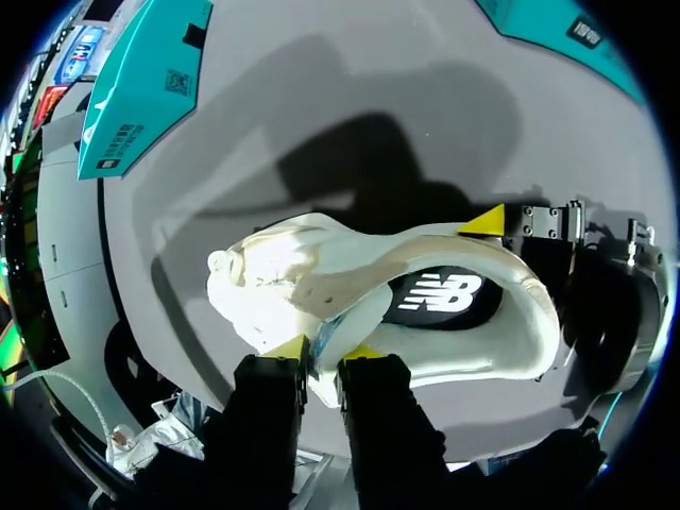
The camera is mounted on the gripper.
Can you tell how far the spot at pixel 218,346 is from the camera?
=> Approximately 12.5in
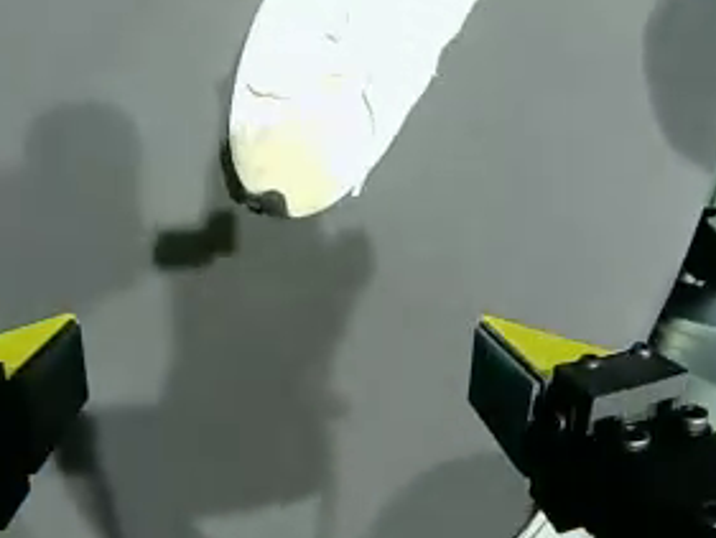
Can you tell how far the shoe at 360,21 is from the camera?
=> Approximately 10.1in
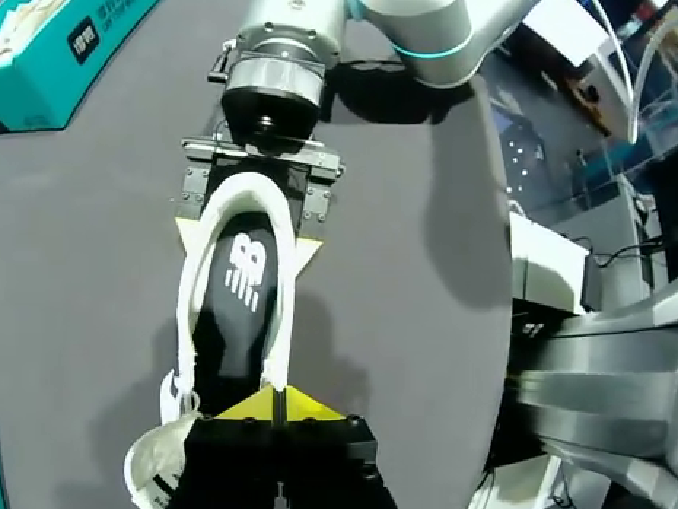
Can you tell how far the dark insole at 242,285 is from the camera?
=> Approximately 9.2in
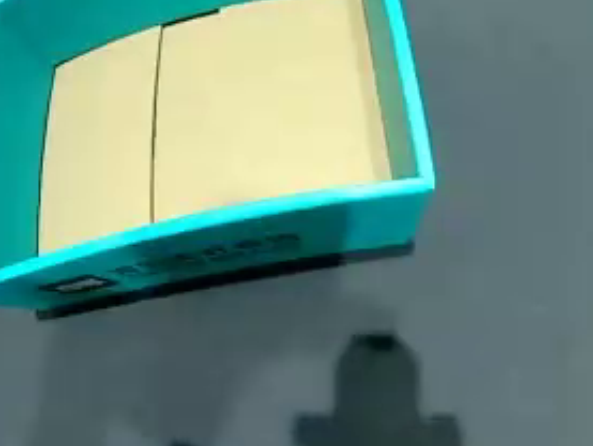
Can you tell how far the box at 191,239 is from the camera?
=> Approximately 10.6in
